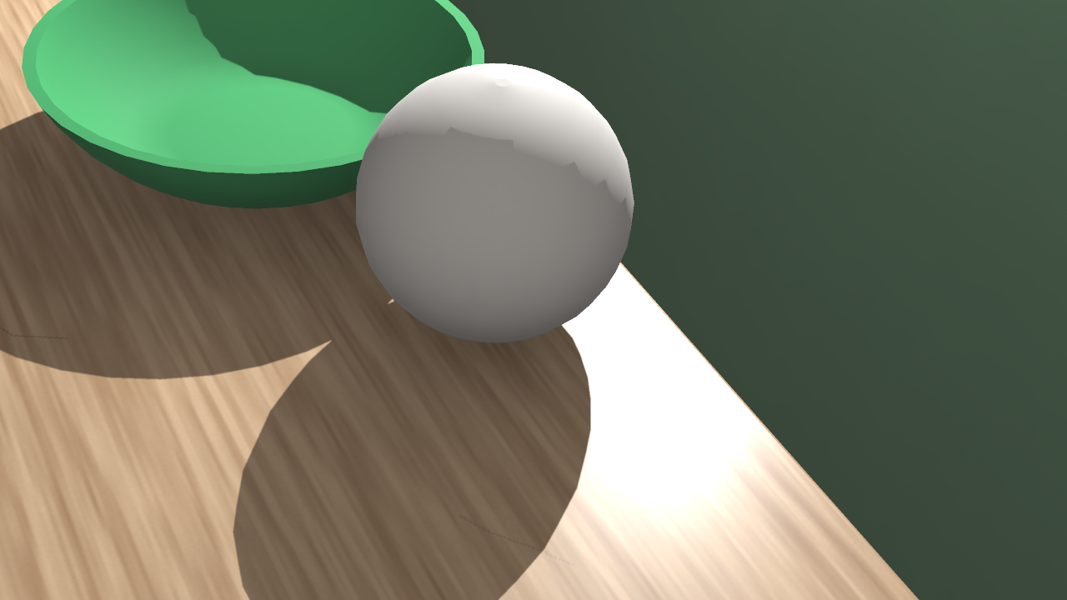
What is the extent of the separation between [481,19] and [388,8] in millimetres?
705

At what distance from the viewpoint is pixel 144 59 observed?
389 mm

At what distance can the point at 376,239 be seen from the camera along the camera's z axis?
0.302m

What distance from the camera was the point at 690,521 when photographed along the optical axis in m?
0.289

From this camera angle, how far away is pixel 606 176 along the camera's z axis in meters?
0.299

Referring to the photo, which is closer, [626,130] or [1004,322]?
[1004,322]

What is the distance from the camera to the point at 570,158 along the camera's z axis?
0.294 metres

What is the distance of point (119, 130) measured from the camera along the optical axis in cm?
36.9

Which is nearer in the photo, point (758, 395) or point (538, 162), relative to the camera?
point (538, 162)

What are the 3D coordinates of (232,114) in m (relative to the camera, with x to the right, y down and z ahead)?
(-0.075, -0.046, 0.383)

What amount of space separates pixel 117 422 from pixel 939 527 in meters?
0.533

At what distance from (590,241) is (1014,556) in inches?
18.54

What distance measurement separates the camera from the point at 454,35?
15.00 inches

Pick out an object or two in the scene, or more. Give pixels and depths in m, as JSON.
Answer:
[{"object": "ball", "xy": [494, 203], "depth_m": 0.288}]

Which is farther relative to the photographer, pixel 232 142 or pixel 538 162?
pixel 232 142

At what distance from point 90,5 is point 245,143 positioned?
0.173 ft

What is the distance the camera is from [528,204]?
0.949 ft

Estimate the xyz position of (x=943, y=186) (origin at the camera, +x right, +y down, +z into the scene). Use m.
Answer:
(0.182, -0.050, 0.686)
